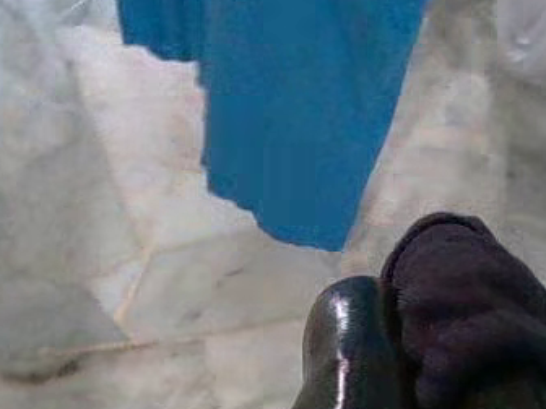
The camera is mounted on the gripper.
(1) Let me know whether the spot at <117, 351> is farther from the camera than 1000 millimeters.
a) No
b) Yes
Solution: a
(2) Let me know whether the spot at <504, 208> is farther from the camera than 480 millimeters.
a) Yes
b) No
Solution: a
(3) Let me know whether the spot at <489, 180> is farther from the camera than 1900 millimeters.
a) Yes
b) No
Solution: b
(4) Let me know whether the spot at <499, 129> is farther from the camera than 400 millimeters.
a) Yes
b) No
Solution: a
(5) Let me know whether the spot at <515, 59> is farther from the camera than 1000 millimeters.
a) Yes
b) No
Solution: b
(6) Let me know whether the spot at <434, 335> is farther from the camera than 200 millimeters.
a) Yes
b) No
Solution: b
